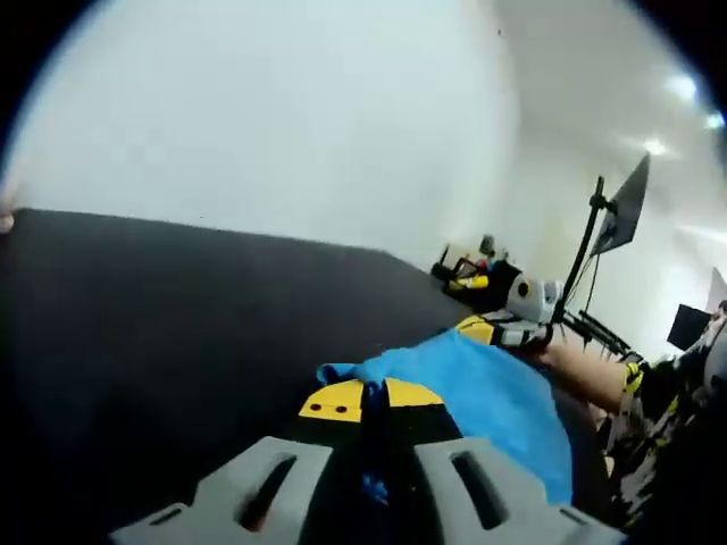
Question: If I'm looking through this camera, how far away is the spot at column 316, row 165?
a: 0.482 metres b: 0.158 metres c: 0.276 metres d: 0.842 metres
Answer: a

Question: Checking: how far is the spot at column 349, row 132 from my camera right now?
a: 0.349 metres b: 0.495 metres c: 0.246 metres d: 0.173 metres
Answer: b

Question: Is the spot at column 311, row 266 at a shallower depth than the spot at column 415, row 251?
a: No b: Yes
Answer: b

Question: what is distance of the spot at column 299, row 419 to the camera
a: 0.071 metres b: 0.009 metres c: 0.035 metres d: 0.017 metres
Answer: a

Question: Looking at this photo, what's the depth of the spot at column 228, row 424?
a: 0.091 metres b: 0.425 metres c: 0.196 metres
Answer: a

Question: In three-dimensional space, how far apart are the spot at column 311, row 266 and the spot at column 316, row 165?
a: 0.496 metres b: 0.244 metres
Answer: b

